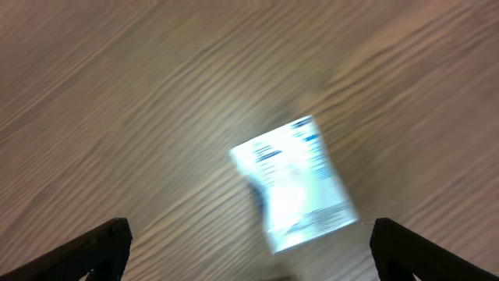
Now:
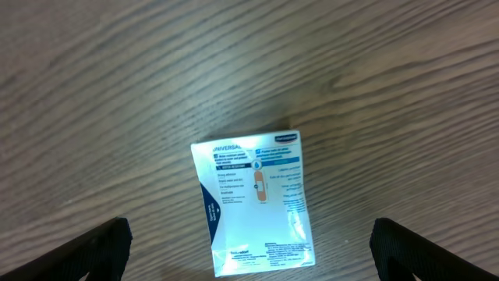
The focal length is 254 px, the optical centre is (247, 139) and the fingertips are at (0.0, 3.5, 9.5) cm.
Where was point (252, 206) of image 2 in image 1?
[289, 183]
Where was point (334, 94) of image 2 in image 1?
[329, 89]
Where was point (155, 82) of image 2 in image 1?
[197, 116]
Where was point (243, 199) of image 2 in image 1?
[280, 180]
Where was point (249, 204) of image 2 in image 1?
[286, 182]
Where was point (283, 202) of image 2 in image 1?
[313, 172]
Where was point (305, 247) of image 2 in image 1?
[343, 206]
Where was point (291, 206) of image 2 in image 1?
[320, 173]
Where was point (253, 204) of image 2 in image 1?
[290, 182]
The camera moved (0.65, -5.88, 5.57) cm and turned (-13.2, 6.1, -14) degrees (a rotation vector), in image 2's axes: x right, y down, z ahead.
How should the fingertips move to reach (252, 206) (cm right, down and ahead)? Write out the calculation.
In image 1: (289, 183)
Lens distortion: small
Corrected for the turn = (289, 183) rotated by (13.2, -6.1, 14) degrees = (257, 130)
Disparity in y = 130 - 206 = -76 px
Pixels from centre = 130 - 139 = -9 px
Depth = (focal length × move down - pixels from centre × move ahead) / disparity = (254 × (-5.88) - (-9) × 5.57) / (-76) = (-1493.52 - (-50.13)) / (-76) = -1443.39 / (-76) = 19.0 cm
Right of the camera = (x - centre x) × depth / focal length = (252 - 247) × 19.0 / 254 = 0.4 cm
Down from the camera = (y - centre y) × depth / focal length = (206 - 139) × 19.0 / 254 = 5.0 cm
From the fingertips = (right, down, depth) - fingertips = (0.4, 5.0, 19.0) - (0.0, 3.5, 9.5) = (0.4, 1.5, 9.5) cm
Between the fingers? no
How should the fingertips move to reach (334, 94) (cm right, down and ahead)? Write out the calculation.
In image 1: (329, 89)
Lens distortion: small
Corrected for the turn = (329, 89) rotated by (13.2, -6.1, 14) degrees = (322, 47)
Disparity in y = 47 - 94 = -47 px
Pixels from centre = 47 - 139 = -92 px
Depth = (focal length × move down - pixels from centre × move ahead) / disparity = (254 × (-5.88) - (-92) × 5.57) / (-47) = (-1493.52 - (-512.44)) / (-47) = -981.08 / (-47) = 20.9 cm
Right of the camera = (x - centre x) × depth / focal length = (334 - 247) × 20.9 / 254 = 7.2 cm
Down from the camera = (y - centre y) × depth / focal length = (94 - 139) × 20.9 / 254 = -3.7 cm
From the fingertips = (right, down, depth) - fingertips = (7.2, -3.7, 20.9) - (0.0, 3.5, 9.5) = (7.2, -7.2, 11.4) cm
Between the fingers? no
